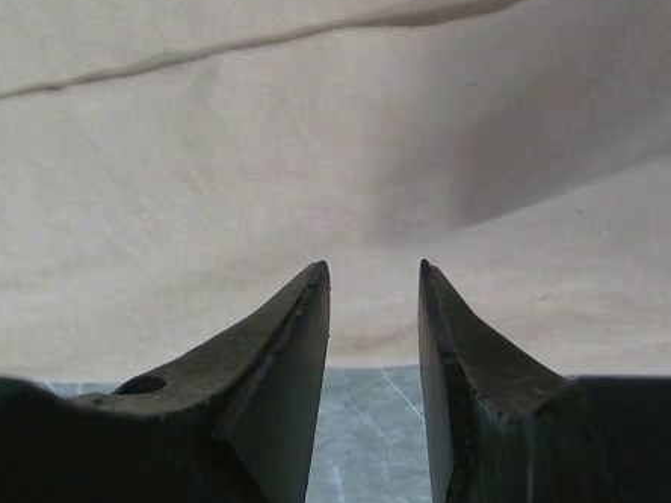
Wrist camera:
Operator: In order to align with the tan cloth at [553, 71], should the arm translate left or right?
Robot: right
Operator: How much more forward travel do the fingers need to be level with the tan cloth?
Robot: 1.3 inches
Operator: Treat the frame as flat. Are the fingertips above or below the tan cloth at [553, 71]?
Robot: below
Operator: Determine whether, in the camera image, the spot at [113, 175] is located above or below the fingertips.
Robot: above
